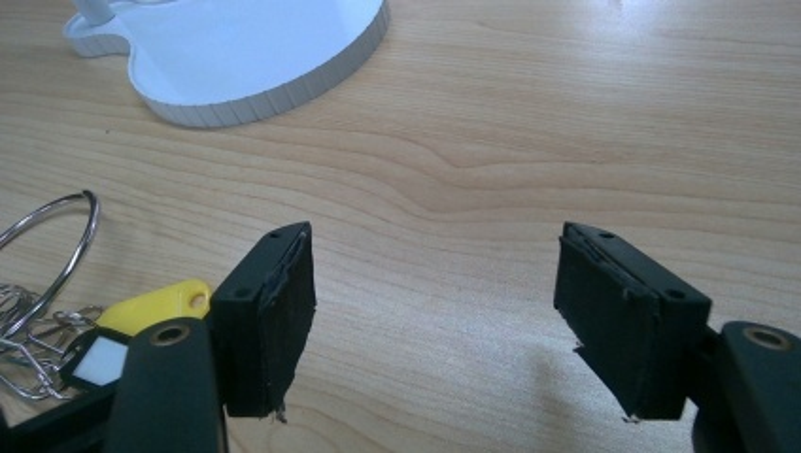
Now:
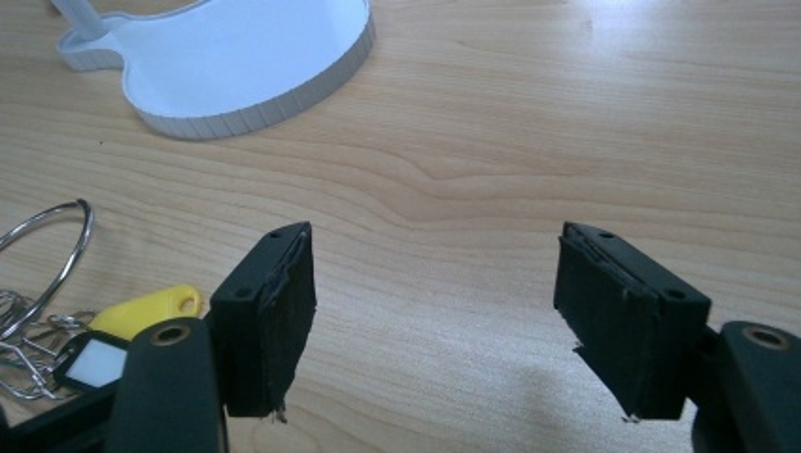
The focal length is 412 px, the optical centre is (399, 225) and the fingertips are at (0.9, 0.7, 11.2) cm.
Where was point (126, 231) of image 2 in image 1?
[134, 223]
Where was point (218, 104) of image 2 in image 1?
[225, 91]
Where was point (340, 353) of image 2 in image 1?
[359, 353]
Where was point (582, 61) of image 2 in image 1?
[612, 40]
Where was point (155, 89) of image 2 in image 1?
[163, 75]
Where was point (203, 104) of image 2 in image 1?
[210, 91]
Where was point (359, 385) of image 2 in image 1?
[379, 387]
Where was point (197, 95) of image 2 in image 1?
[204, 81]
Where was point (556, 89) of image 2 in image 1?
[584, 71]
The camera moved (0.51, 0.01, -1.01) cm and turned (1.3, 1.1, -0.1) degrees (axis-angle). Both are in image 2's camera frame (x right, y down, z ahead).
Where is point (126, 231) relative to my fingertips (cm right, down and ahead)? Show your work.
Match in image 1: (134, 223)
Lens distortion: small
Without the rotation = (134, 223) rotated by (-1.3, -1.1, 0.1) degrees = (123, 232)
Shift in x = 123 - 126 = -3 px, too small to triangulate
Depth ≈ 20.2 cm
Right of the camera = (x - centre x) * depth / focal length = (126 - 399) * 20.2 / 412 = -13.4 cm
Down from the camera = (y - centre y) * depth / focal length = (231 - 225) * 20.2 / 412 = 0.3 cm
From the fingertips = (right, down, depth) - fingertips = (-13.4, 0.3, 20.2) - (0.9, 0.7, 11.2) = (-14.3, -0.4, 9.0) cm
Would closing now pinch that exact spot? no
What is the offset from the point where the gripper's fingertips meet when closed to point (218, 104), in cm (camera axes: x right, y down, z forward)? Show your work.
Match in image 1: (225, 91)
Lens distortion: small
Without the rotation = (225, 91) rotated by (-1.3, -1.1, 0.1) degrees = (217, 100)
Shift in y = 100 - 104 = -4 px, too small to triangulate
Depth ≈ 22.9 cm
Right of the camera ≈ -10.2 cm
Down from the camera ≈ -6.8 cm
From the fingertips = (right, down, depth) - fingertips = (-10.2, -6.8, 22.9) - (0.9, 0.7, 11.2) = (-11.1, -7.5, 11.7) cm
Would closing now pinch that exact spot? no
